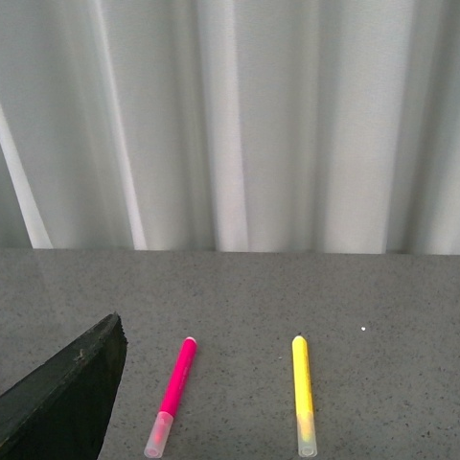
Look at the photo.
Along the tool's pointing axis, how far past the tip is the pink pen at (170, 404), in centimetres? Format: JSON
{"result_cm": 18.2}
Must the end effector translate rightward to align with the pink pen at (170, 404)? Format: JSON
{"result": false}
